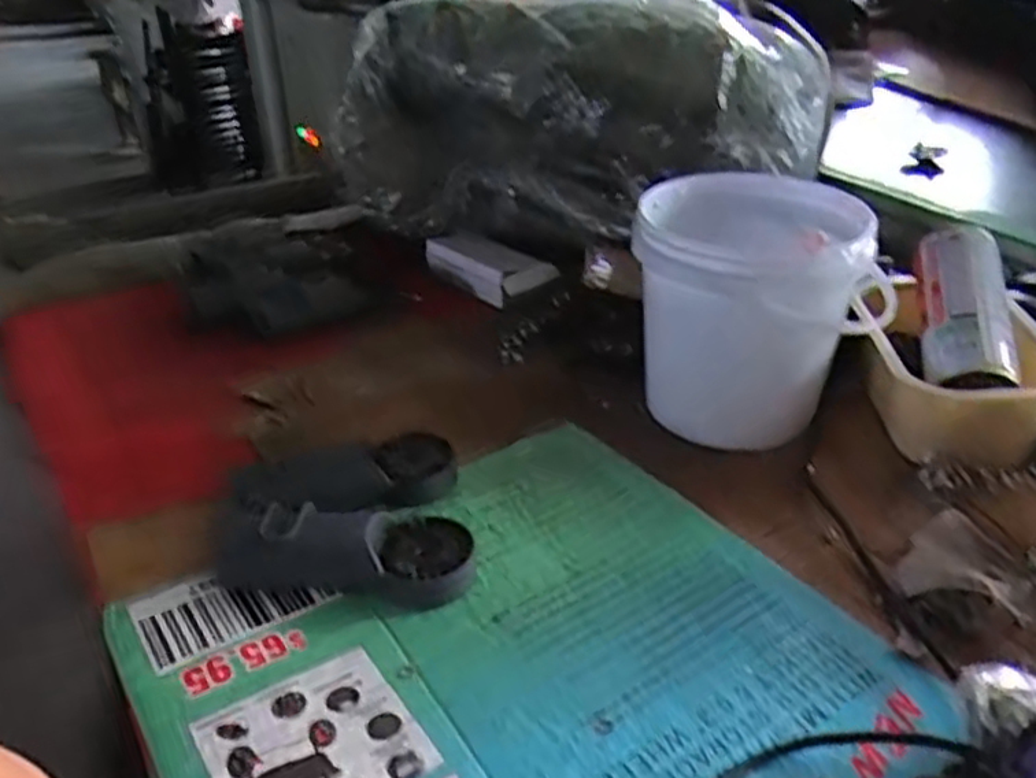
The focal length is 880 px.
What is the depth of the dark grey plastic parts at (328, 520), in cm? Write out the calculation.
Opposite edges: (212, 533), (472, 535)
Actual span ~ 18.1 cm
Span in the image = sqrt((472 - 212)**2 + (535 - 533)**2) = 260 px
Distance = focal length * actual span / span in the image = 880 * 18.1 / 260 = 61.3 cm
